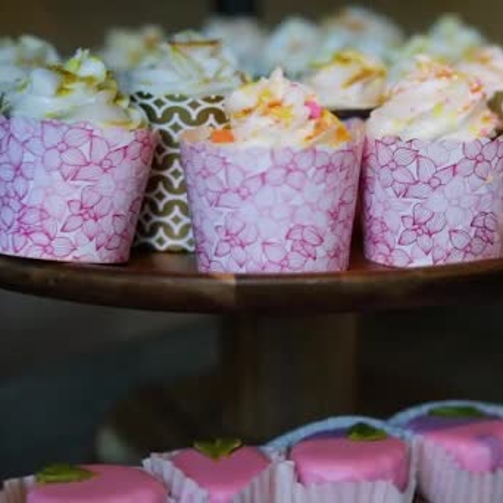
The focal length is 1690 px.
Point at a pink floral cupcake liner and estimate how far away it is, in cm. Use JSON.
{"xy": [271, 206], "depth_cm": 52.8}
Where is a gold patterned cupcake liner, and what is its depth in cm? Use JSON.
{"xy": [168, 168], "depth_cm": 57.7}
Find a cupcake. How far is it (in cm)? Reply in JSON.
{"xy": [174, 111], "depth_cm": 57.4}
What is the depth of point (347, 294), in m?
0.515
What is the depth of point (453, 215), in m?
0.545
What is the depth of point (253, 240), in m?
0.532
